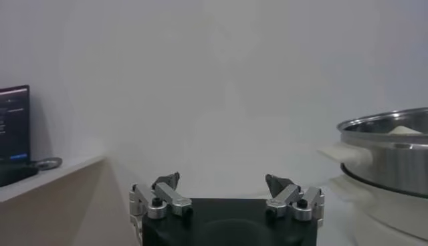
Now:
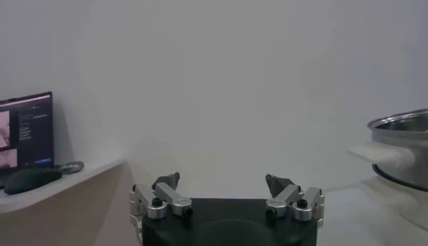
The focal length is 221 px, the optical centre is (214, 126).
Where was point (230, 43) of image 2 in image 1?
[213, 43]
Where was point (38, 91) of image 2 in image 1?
[14, 84]
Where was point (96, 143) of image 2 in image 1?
[76, 139]
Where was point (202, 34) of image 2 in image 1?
[186, 32]
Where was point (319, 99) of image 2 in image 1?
[298, 101]
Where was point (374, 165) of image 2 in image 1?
[342, 164]
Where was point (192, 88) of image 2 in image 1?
[175, 86]
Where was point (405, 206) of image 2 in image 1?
[365, 202]
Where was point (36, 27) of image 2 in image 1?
[11, 16]
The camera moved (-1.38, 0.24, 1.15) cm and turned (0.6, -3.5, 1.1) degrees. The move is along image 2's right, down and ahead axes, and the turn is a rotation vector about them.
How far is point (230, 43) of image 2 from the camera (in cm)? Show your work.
Same point in image 1: (213, 43)
Lens distortion: small
With the camera's turn undone = (213, 43) rotated by (-0.6, 3.5, -1.1) degrees = (225, 45)
Disparity in x = 225 - 230 = -5 px, too small to triangulate
Depth ≈ 65.1 cm
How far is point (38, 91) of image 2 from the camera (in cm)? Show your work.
Same point in image 1: (14, 84)
Lens distortion: small
With the camera's turn undone = (14, 84) rotated by (-0.6, 3.5, -1.1) degrees = (37, 92)
Disparity in x = 37 - 38 = -1 px, too small to triangulate
Depth ≈ 74.9 cm
